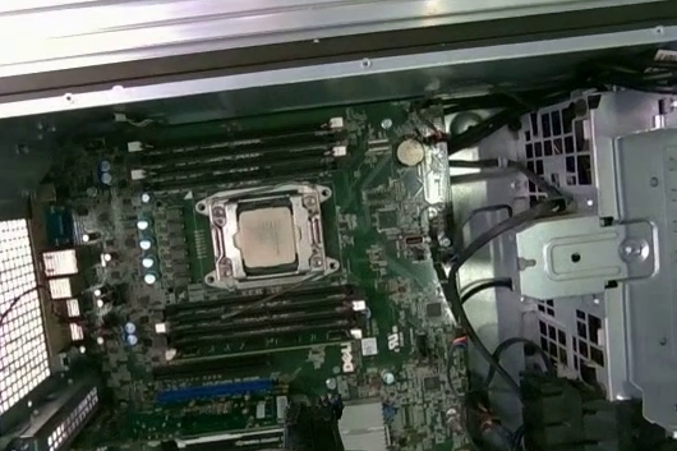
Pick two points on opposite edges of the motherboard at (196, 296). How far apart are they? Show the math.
Actual size ≈ 28.7 cm
Edge pixels: (61, 303), (438, 284)
Size in pixels = sqrt((438 - 61)^2 + (303 - 284)^2) = 377 px
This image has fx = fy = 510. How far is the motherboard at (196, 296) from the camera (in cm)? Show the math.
Distance = focal length * actual size / size in pixels = 510 * 28.7 / 377 = 38.8 cm
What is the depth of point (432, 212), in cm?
38.9
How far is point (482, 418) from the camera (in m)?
0.397
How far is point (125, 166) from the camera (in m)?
0.384
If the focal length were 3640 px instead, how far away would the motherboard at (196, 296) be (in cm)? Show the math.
Distance = focal length * actual size / size in pixels = 3640 * 28.7 / 377 = 277.1 cm
